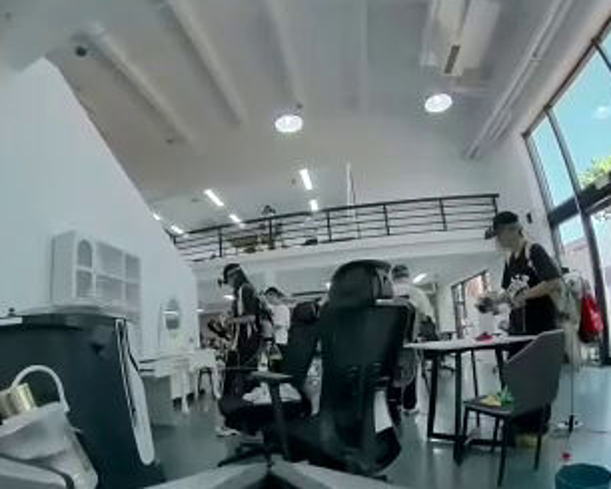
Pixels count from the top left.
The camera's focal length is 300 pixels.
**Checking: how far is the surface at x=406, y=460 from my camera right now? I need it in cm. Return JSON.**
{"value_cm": 154.0}

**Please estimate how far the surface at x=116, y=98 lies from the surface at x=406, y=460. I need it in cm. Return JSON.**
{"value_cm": 692.1}

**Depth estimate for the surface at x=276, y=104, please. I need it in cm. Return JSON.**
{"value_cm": 600.5}

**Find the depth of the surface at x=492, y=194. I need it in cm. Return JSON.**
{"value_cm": 600.7}

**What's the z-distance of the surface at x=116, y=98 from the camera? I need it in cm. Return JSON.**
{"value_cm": 508.0}

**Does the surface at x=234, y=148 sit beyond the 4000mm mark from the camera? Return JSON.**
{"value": true}

